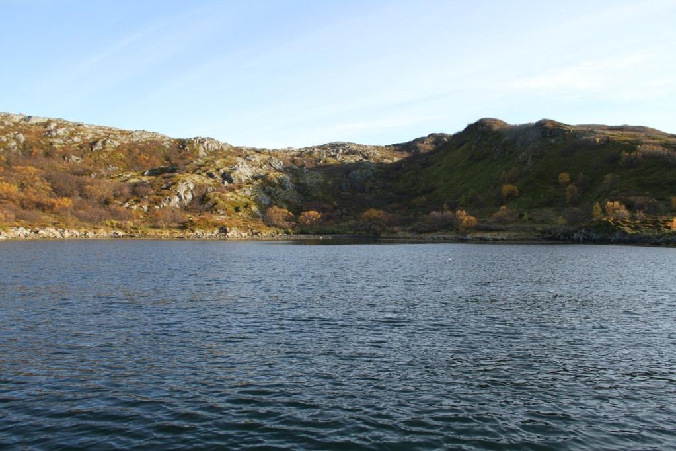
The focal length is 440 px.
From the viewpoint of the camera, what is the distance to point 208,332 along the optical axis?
34781 millimetres

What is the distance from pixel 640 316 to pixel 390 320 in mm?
23366

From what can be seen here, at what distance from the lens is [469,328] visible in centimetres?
3700

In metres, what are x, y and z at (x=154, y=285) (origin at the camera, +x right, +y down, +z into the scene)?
(-24.03, 7.82, 57.66)

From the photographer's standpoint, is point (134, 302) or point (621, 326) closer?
point (621, 326)

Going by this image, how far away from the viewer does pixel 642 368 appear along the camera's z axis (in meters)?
27.2

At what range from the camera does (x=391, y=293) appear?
53844 millimetres

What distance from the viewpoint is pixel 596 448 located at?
17828 mm

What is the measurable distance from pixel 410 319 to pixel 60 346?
90.3ft

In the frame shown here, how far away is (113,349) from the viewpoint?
30.2 metres

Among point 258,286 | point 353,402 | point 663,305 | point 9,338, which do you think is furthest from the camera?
point 258,286

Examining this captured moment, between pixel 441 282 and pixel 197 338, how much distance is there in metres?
39.2

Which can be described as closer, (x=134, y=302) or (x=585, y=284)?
(x=134, y=302)

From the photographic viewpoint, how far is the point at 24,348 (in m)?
29.8

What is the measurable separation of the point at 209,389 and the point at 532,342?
77.3 feet

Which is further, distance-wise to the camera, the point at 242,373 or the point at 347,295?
the point at 347,295

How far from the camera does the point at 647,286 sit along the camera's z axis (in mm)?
57594

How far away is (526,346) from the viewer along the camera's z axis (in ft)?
105

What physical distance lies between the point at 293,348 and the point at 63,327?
19287 mm

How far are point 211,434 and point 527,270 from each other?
7047 centimetres

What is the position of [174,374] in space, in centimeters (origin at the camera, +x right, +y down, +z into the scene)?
(-956, 873, 2581)

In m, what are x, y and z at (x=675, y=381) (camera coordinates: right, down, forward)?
(19.18, 8.88, 25.03)

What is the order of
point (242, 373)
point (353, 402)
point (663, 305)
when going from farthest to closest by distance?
point (663, 305) → point (242, 373) → point (353, 402)
